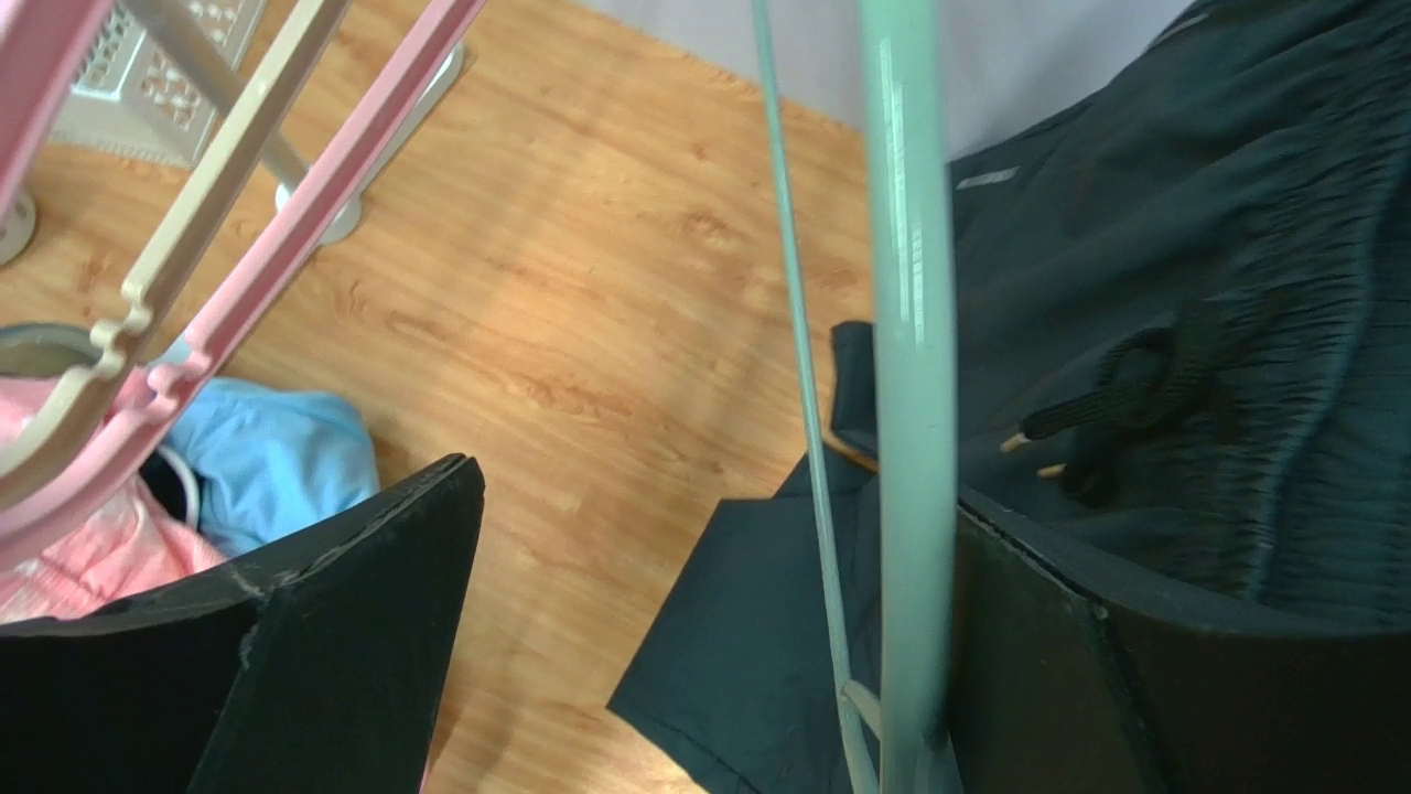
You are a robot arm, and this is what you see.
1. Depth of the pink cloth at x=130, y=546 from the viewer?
Approximately 37.9 cm
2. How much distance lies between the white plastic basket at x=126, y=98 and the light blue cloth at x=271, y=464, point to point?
Approximately 31.0 cm
